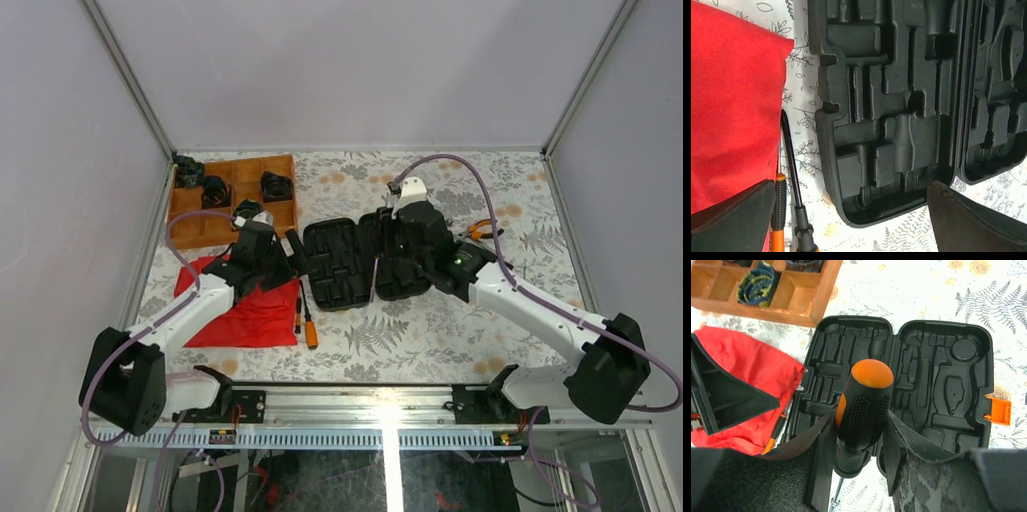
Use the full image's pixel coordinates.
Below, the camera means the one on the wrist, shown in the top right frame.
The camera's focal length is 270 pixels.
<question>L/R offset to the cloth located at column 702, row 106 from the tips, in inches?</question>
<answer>3.3 in left, more or less.</answer>
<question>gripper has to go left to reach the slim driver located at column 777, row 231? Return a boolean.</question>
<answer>true</answer>
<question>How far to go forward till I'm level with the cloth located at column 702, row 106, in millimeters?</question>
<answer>35 mm ahead.</answer>
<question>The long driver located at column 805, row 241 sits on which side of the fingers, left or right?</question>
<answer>The long driver located at column 805, row 241? left.</answer>
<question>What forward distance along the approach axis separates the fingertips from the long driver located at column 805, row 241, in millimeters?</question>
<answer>The long driver located at column 805, row 241: 6 mm.</answer>
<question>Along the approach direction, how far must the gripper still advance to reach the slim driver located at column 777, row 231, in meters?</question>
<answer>Around 0.008 m forward.</answer>
